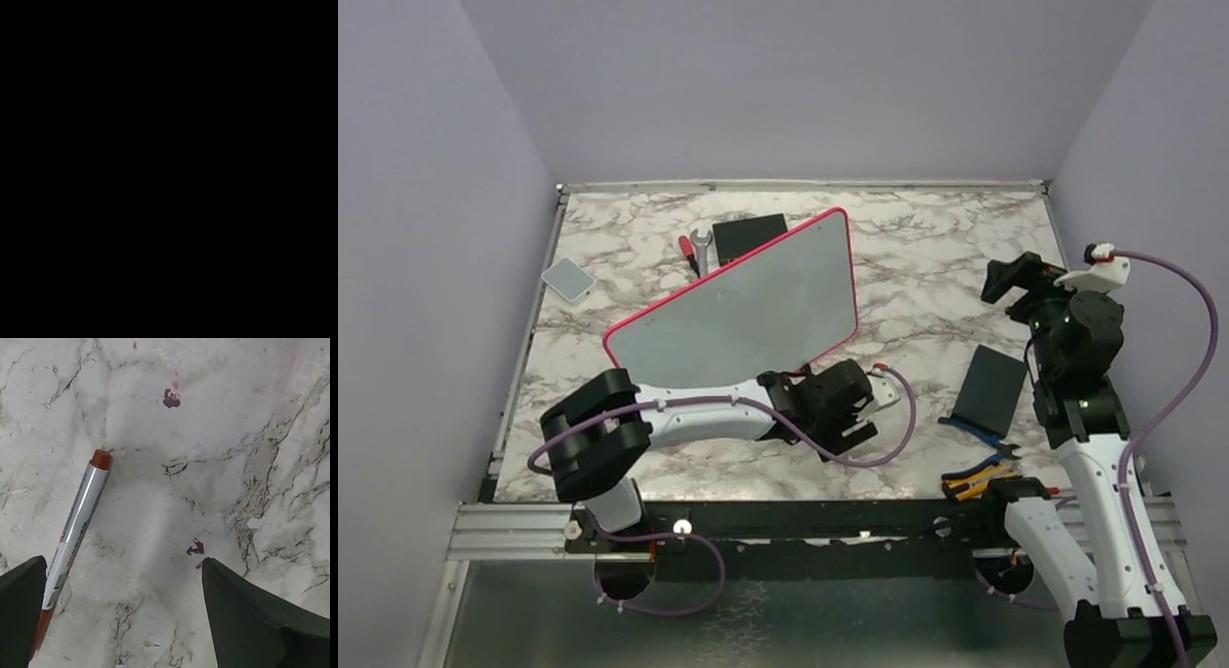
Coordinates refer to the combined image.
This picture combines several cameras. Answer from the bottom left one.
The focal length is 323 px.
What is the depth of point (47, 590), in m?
0.197
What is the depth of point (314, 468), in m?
0.157
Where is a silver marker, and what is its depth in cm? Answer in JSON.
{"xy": [74, 538], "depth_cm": 18.5}
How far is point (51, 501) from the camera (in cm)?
18.2
